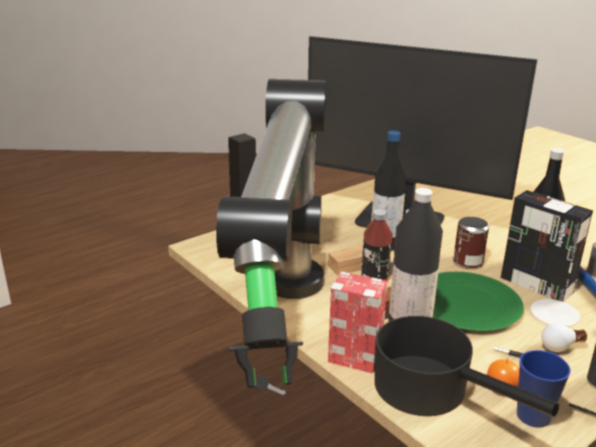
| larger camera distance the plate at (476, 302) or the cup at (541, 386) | the plate |
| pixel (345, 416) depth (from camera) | 2.12 meters |
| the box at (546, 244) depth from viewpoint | 1.44 meters |
